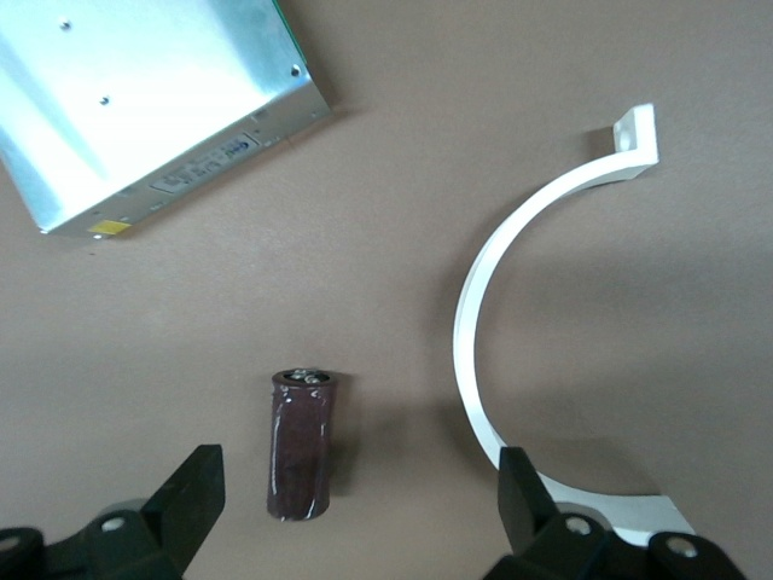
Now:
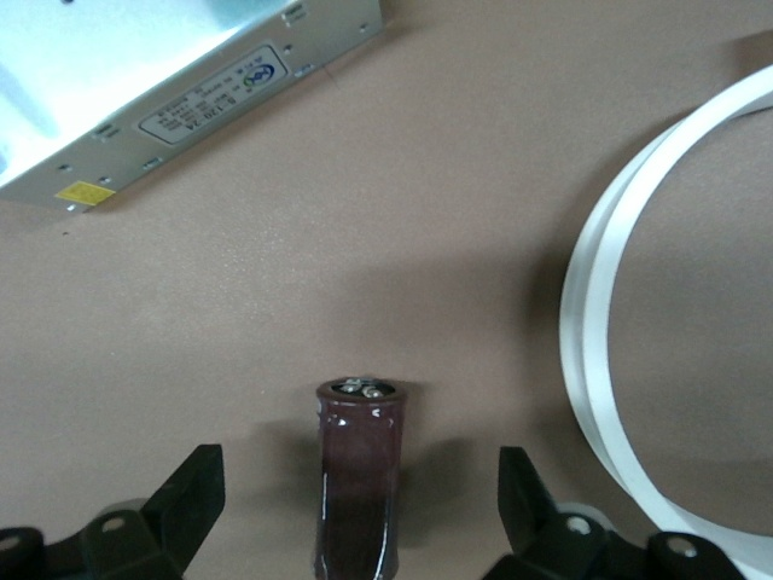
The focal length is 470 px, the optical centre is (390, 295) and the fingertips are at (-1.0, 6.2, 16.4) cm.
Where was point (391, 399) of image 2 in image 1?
[325, 384]
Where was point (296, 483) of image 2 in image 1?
[256, 445]
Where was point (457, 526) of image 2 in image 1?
[375, 480]
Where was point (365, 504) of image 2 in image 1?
[303, 461]
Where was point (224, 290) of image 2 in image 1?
[209, 301]
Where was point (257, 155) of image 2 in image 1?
[236, 201]
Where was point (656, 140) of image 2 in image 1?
[525, 202]
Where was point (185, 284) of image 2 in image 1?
[181, 295]
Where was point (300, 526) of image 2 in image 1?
[259, 479]
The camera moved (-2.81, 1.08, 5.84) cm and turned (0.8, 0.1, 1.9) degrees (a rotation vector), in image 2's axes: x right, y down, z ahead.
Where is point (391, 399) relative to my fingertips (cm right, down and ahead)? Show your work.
In image 1: (325, 384)
Lens distortion: small
Corrected for the turn = (325, 384) rotated by (-0.8, -0.1, -1.9) degrees = (327, 393)
Shift in x = 327 - 391 = -64 px
Pixels from centre = 327 - 390 = -63 px
Depth = (focal length × move right - pixels from centre × move ahead) / shift = (470 × (-2.81) - (-63) × 5.84) / (-64) = (-1320.7 - (-367.92)) / (-64) = -952.78 / (-64) = 14.9 cm
Right of the camera = (x - centre x) × depth / focal length = (391 - 390) × 14.9 / 470 = 0.0 cm
Down from the camera = (y - centre y) × depth / focal length = (399 - 295) × 14.9 / 470 = 3.3 cm
From the fingertips = (right, down, depth) - fingertips = (0.0, 3.3, 14.9) - (-1.0, 6.2, 16.4) = (1.0, -2.9, -1.5) cm
Between the fingers? no
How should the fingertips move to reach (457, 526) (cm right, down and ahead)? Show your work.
In image 1: (375, 480)
Lens distortion: small
Corrected for the turn = (375, 480) rotated by (-0.8, -0.1, -1.9) degrees = (380, 488)
Shift in x = 380 - 457 = -77 px
Pixels from centre = 380 - 390 = -10 px
Depth = (focal length × move right - pixels from centre × move ahead) / shift = (470 × (-2.81) - (-10) × 5.84) / (-77) = (-1320.7 - (-58.4)) / (-77) = -1262.3 / (-77) = 16.4 cm
Right of the camera = (x - centre x) × depth / focal length = (457 - 390) × 16.4 / 470 = 2.3 cm
Down from the camera = (y - centre y) × depth / focal length = (526 - 295) × 16.4 / 470 = 8.1 cm
From the fingertips = (right, down, depth) - fingertips = (2.3, 8.1, 16.4) - (-1.0, 6.2, 16.4) = (3.3, 1.9, 0.0) cm
Between the fingers? no
